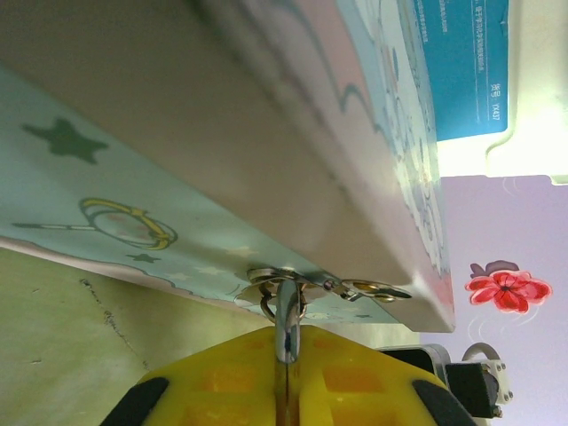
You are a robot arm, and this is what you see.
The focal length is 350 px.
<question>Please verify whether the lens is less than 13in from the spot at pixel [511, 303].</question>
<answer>No</answer>
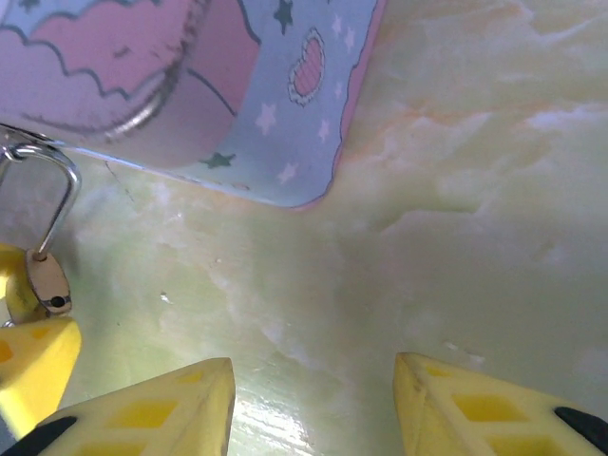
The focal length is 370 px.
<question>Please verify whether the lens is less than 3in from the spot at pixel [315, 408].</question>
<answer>No</answer>
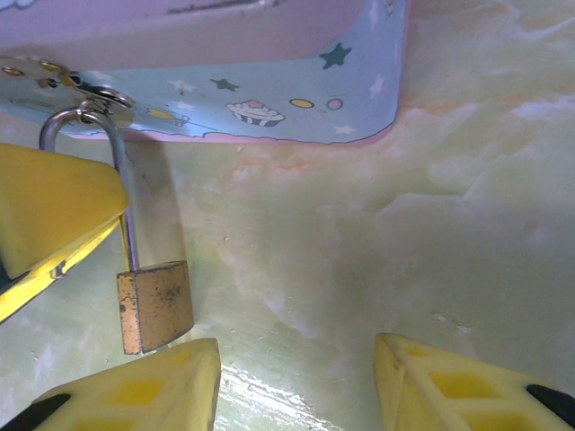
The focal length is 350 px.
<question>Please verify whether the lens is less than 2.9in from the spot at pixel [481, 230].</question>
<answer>No</answer>
